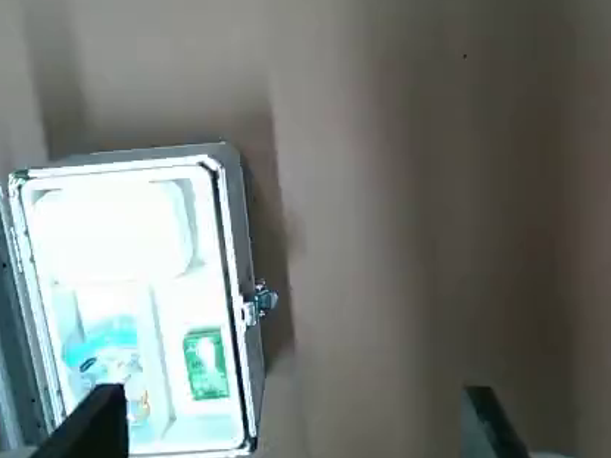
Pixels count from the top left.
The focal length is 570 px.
In this image, the depth of the spot at pixel (601,61) is roughly fifty-two centimetres.
The segment joining the silver case at (136,290) and the spot at pixel (71,36) has a length of twenty-four centimetres.
The camera sees the spot at pixel (521,189) at a depth of fifty-five centimetres.
The picture puts the spot at pixel (458,64) at a depth of fifty-two centimetres.
As the crow flies, the spot at pixel (521,189) to the spot at pixel (601,61) is fourteen centimetres.
